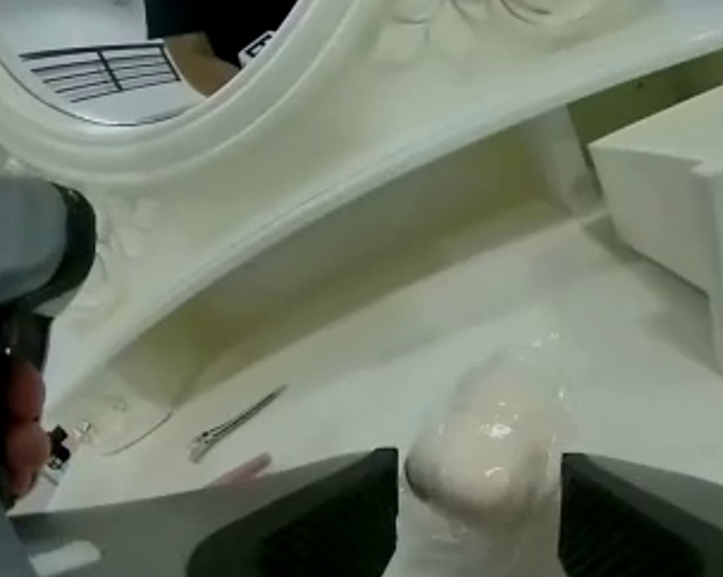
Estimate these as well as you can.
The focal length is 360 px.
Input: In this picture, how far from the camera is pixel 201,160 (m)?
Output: 0.298 m
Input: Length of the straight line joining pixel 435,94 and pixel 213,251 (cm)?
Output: 19.7 cm
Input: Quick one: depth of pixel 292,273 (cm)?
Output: 34.6 cm
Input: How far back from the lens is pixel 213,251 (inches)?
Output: 9.6 in
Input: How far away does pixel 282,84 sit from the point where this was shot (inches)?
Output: 10.2 in
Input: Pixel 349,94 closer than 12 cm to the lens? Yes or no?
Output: no
